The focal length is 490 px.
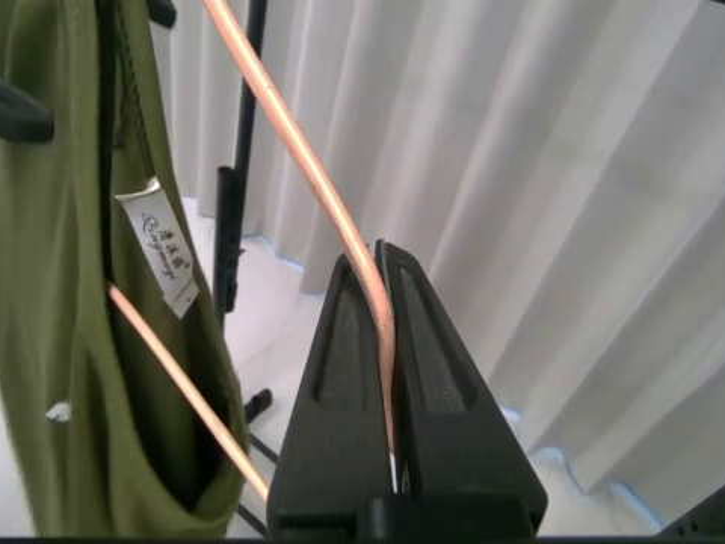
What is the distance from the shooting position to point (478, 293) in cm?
136.7

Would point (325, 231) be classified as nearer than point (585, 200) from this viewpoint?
No

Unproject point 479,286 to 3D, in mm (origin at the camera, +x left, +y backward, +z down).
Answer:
(-317, -1355, 39)

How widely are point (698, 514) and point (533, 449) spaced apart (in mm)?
822

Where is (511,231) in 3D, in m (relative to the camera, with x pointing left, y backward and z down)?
(-0.367, -1.237, -0.100)

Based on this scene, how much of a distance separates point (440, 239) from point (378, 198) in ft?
0.742

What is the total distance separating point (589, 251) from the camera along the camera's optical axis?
3.688 ft

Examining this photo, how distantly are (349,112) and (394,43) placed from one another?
0.216 meters

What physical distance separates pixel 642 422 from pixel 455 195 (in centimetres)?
69.4

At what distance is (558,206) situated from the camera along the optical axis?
1.129m

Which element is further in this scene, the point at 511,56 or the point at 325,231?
the point at 325,231

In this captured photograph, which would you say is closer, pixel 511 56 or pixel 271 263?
pixel 511 56

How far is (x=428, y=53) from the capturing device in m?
1.162

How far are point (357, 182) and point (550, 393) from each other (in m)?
0.790

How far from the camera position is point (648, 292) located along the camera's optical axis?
41.60 inches

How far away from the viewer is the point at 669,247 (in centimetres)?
102.2

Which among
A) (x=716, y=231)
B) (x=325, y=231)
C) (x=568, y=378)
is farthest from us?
(x=325, y=231)

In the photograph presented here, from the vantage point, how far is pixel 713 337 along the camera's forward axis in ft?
3.385

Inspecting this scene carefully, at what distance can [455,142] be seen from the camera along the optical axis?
1.219m

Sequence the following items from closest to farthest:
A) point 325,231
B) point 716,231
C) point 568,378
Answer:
point 716,231 → point 568,378 → point 325,231

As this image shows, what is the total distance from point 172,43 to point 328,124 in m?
0.663

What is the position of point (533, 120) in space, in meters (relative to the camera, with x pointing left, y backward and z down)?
(-0.371, -1.082, -0.330)

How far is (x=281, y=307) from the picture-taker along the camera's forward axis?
1592 millimetres
